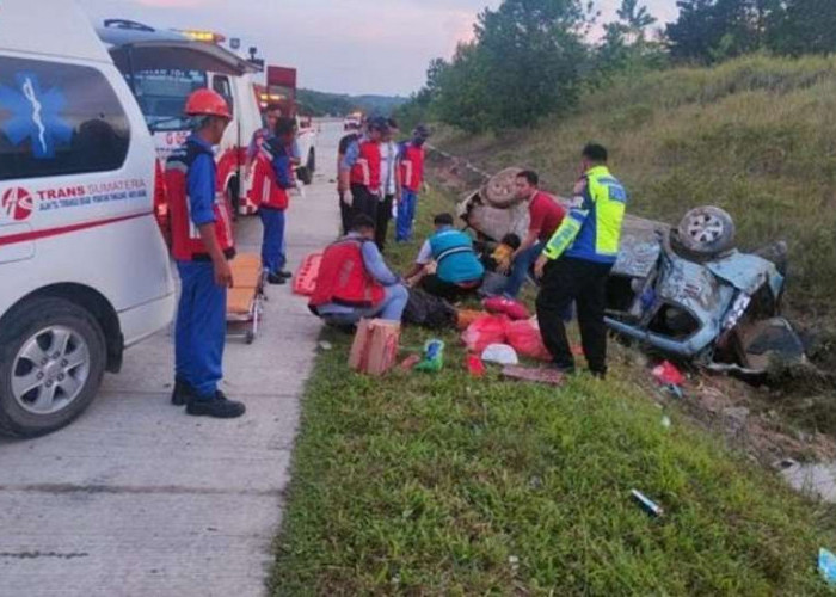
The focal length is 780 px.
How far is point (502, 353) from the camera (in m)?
5.941
